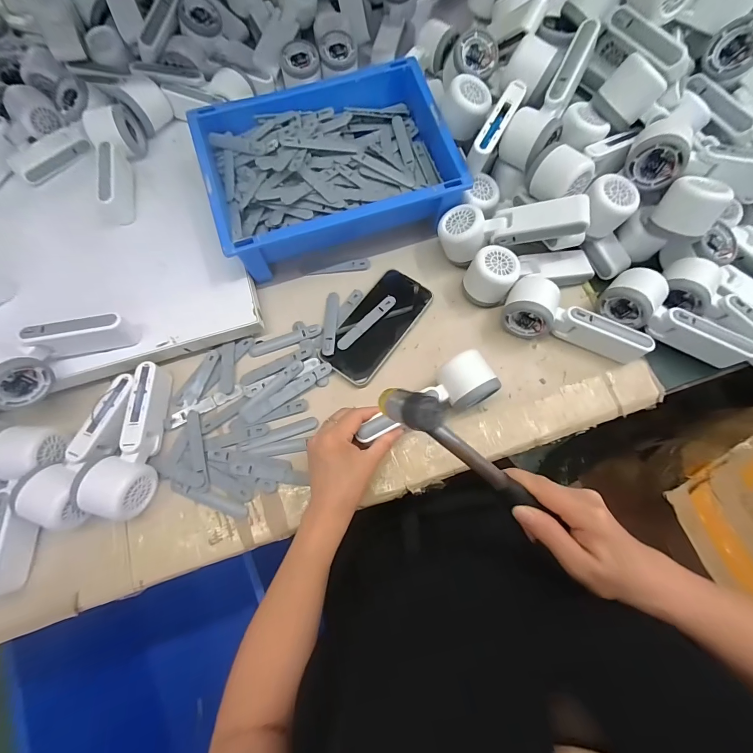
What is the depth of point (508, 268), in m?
0.412
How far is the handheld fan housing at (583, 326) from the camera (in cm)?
41.3
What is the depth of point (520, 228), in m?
0.407
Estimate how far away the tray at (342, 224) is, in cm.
45.6
